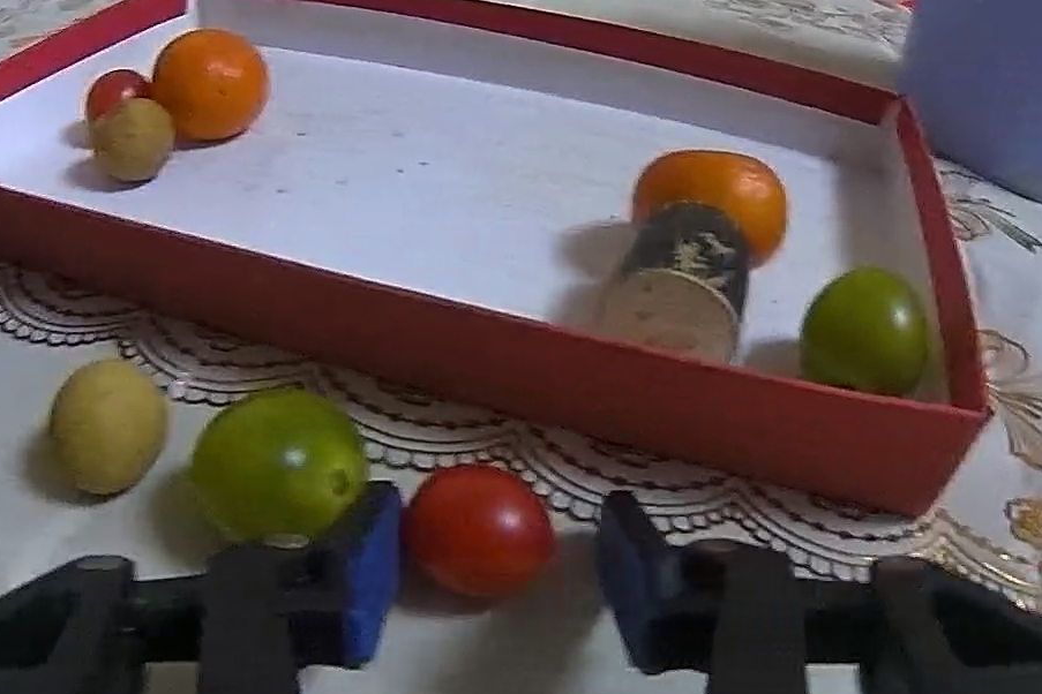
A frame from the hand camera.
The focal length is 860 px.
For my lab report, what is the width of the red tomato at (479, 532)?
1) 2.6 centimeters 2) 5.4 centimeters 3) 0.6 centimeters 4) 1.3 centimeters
1) 2.6 centimeters

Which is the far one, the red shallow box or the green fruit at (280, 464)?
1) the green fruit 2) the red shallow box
2) the red shallow box

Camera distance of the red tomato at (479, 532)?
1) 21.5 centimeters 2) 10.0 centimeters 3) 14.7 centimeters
3) 14.7 centimeters

